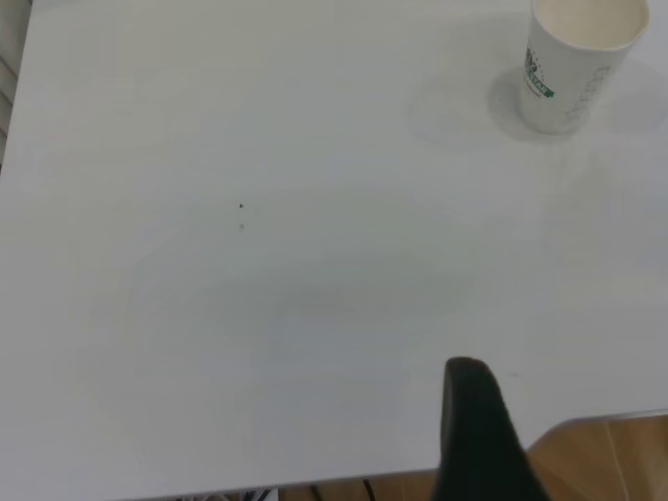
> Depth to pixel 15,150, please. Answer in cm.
The depth is 58.1 cm.
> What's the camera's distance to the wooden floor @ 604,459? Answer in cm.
Around 121.0 cm.
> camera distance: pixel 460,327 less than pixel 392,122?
Yes.
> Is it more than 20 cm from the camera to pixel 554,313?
Yes.
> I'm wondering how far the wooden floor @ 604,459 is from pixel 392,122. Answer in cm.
The distance is about 92.0 cm.
